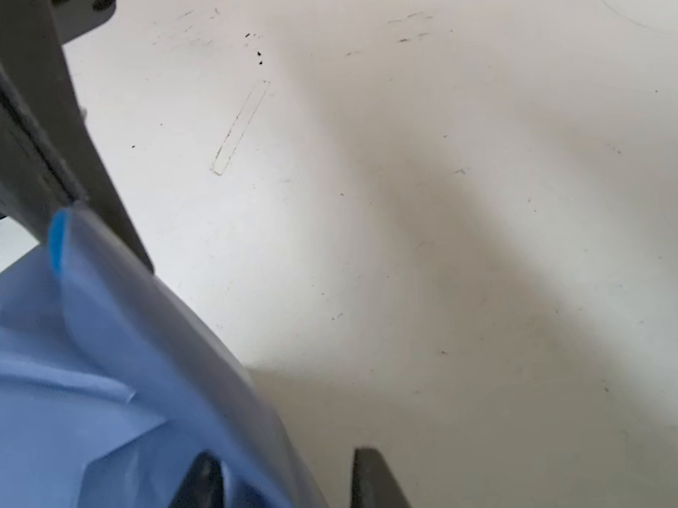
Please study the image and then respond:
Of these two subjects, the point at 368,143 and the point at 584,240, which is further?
the point at 368,143

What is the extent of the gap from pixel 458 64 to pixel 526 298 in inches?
6.76

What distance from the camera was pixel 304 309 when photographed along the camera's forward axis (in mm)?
279

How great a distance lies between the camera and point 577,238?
280mm

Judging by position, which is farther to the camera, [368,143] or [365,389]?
[368,143]

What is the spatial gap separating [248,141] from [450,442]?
0.217 m

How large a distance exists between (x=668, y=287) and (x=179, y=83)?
0.346 m

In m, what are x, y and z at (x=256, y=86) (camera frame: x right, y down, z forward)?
(-0.065, -0.123, 0.378)

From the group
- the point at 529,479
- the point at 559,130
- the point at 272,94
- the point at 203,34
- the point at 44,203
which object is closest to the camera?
the point at 44,203

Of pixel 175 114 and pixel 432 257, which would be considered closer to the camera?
pixel 432 257

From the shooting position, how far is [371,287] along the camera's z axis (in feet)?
0.922

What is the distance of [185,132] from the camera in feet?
1.188

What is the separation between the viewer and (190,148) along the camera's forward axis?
354mm

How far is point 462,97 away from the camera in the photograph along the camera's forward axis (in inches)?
13.45

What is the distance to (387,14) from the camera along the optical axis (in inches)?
15.67

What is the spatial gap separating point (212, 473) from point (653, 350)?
22.6 centimetres

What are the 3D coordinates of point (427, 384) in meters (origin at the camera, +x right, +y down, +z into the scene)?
(0.040, 0.056, 0.253)

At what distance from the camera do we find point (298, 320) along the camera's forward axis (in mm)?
276

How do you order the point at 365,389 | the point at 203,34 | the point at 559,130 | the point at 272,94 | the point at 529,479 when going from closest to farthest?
the point at 529,479, the point at 365,389, the point at 559,130, the point at 272,94, the point at 203,34

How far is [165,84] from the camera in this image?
1.294 feet

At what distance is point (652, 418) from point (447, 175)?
147 millimetres

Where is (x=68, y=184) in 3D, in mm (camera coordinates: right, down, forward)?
(-59, -14, 103)

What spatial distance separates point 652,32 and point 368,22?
0.193 metres
